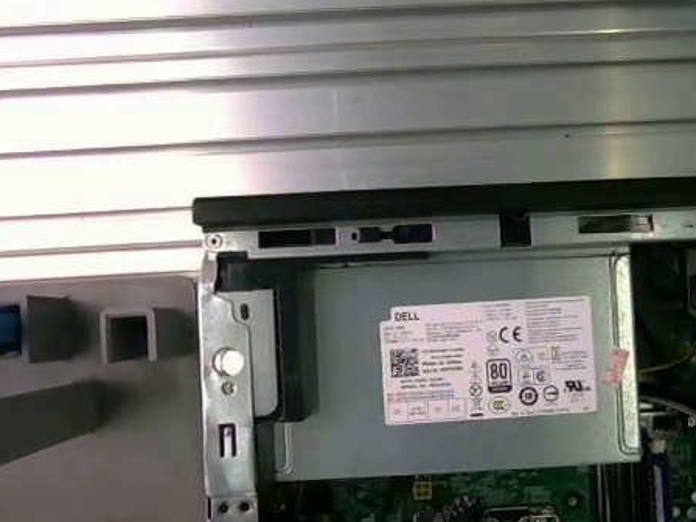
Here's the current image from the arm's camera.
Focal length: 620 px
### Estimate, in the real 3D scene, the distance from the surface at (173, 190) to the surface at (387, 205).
About 8.7 in

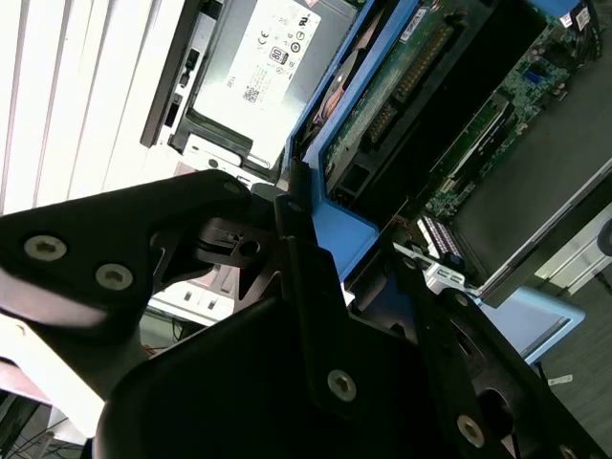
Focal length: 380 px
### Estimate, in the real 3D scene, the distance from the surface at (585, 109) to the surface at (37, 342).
About 17.6 in

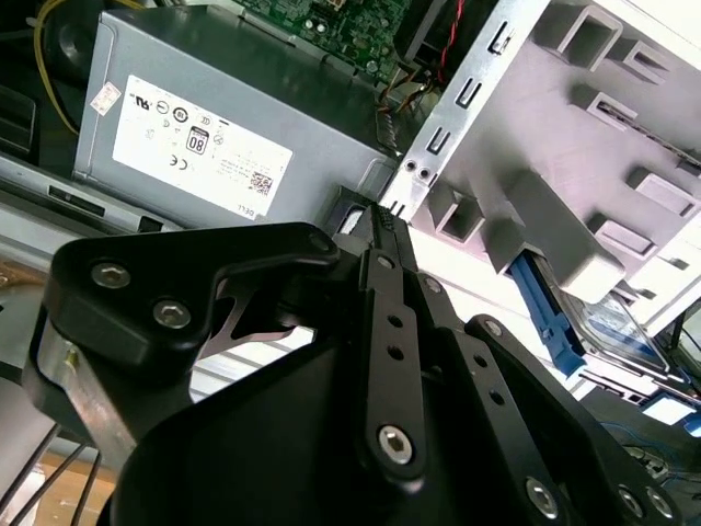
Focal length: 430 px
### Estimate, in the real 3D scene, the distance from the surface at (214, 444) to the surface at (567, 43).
About 13.5 in

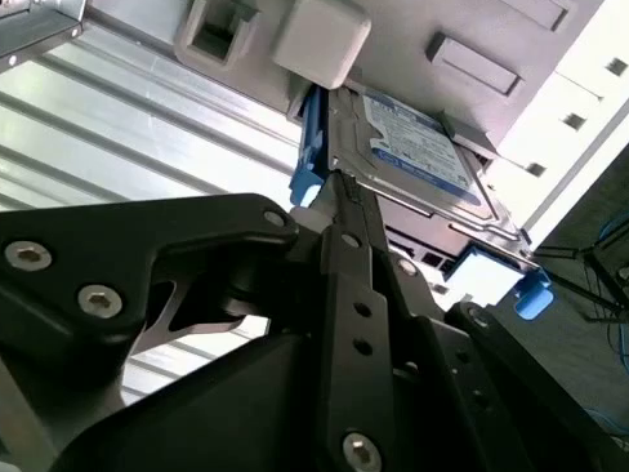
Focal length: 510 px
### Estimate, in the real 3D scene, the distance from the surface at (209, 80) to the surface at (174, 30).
About 1.4 in

